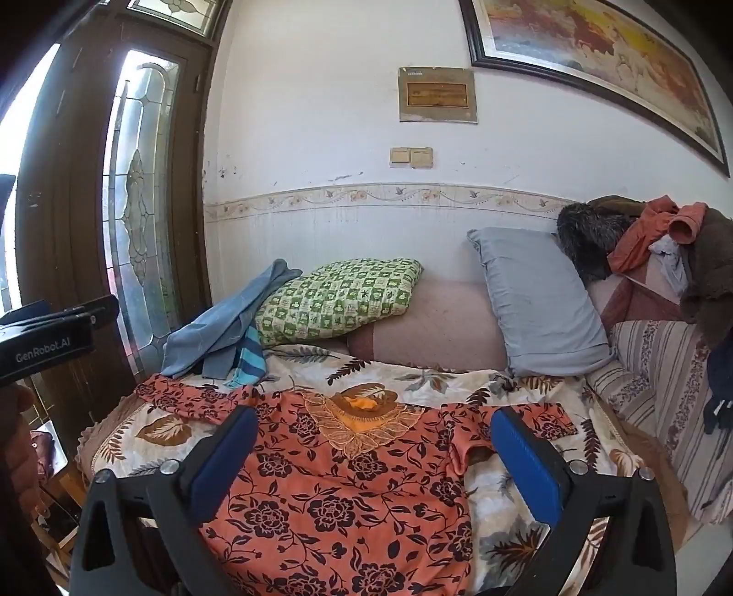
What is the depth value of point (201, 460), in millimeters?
71mm
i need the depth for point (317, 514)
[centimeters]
37.0cm
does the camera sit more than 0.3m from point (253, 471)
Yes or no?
yes
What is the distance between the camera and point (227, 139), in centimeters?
112.7cm
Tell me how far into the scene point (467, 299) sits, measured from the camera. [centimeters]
92.4cm
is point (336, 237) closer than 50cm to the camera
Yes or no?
no
